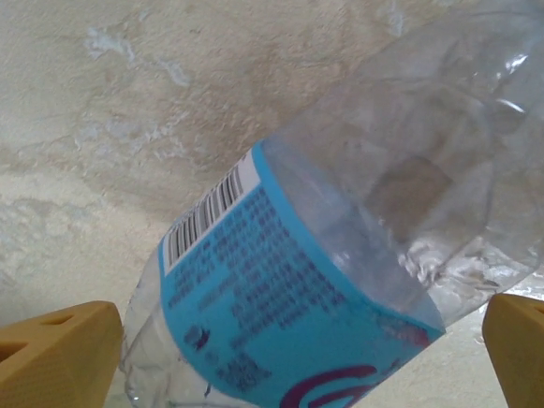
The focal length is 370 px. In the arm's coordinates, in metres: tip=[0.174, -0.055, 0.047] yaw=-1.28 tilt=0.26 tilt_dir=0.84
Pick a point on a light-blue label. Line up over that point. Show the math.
Light-blue label: at (265, 316)
Where the gripper would land: (298, 314)
Error right in the picture ≈ -0.005 m
Error up in the picture ≈ 0.013 m
Picture right, in the arm's axes = (cos(yaw), sin(yaw)) = (cos(-1.28), sin(-1.28)) = (0.287, -0.958)
Picture up, in the arm's axes = (-sin(yaw), cos(yaw)) = (0.958, 0.287)
Move = error right * picture right + error up * picture up = -0.005 * (0.287, -0.958) + 0.013 * (0.958, 0.287) = (0.011, 0.009) m
New position = tip + move = (0.174, -0.055) + (0.011, 0.009) = (0.185, -0.046) m
Distance to move = sqrt(0.011^2 + 0.009^2) = 0.014 m
Lined up to begin with (within 0.02 m)? 0.014 < 0.02, so yes
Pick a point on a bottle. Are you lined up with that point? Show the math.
Bottle: at (440, 174)
Where the gripper would land: (298, 314)
Error right in the picture ≈ 0.038 m
Error up in the picture ≈ 0.032 m
Picture right, in the arm's axes = (cos(yaw), sin(yaw)) = (cos(-1.28), sin(-1.28)) = (0.287, -0.958)
Picture up, in the arm's axes = (-sin(yaw), cos(yaw)) = (0.958, 0.287)
Move = error right * picture right + error up * picture up = 0.038 * (0.287, -0.958) + 0.032 * (0.958, 0.287) = (0.042, -0.027) m
New position = tip + move = (0.174, -0.055) + (0.042, -0.027) = (0.216, -0.082) m
Distance to move = sqrt(0.042^2 + (-0.027)^2) = 0.050 m
Lined up (within 0.02 m)? 0.050 >= 0.02, so no
